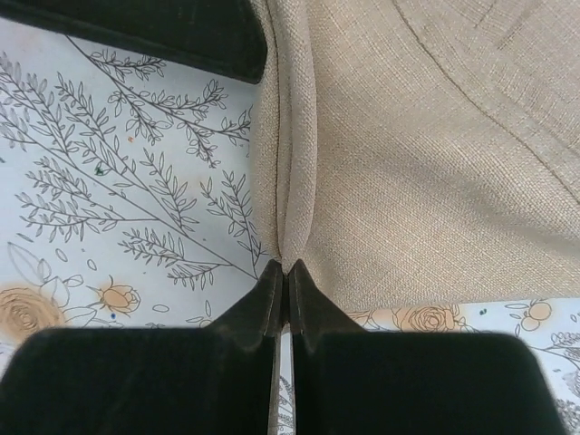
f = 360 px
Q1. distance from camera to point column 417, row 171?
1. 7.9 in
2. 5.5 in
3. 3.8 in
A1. 2. 5.5 in

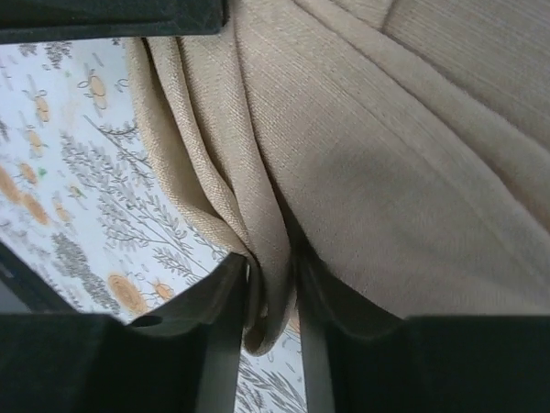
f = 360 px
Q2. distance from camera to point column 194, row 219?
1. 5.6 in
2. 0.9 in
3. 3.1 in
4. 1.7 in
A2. 1. 5.6 in

